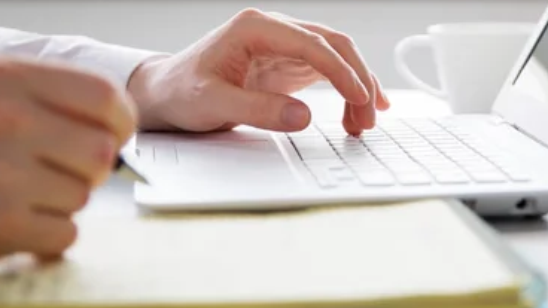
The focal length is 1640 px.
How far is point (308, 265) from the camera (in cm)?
85.4
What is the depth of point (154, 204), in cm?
95.3
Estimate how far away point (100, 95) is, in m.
0.833
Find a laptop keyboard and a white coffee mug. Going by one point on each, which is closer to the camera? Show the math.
Laptop keyboard: pixel (405, 155), depth: about 107.3 cm
White coffee mug: pixel (466, 61), depth: about 135.2 cm
Comparison: 107.3 < 135.2
Answer: laptop keyboard
